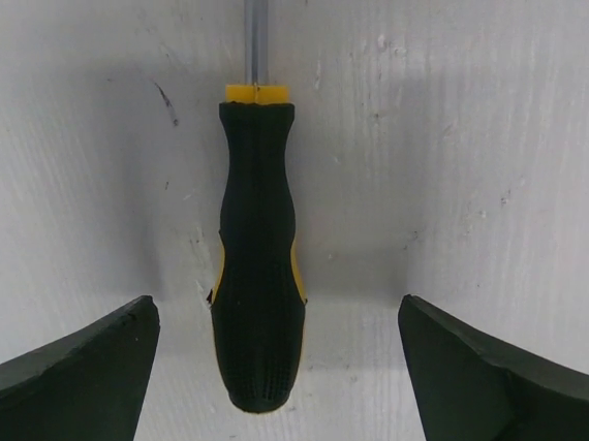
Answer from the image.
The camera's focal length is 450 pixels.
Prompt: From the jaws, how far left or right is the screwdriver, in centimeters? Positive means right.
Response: -0.7

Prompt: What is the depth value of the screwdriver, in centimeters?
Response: 13.1

